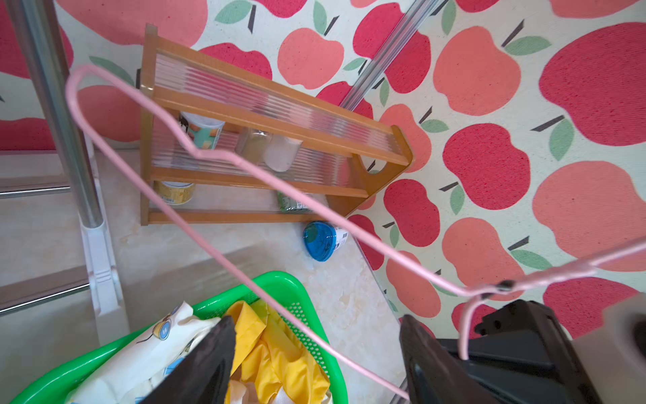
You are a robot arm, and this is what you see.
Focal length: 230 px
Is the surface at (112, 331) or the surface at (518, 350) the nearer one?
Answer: The surface at (518, 350)
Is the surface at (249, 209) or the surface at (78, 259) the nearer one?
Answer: The surface at (78, 259)
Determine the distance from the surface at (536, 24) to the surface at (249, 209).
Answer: 0.682 meters
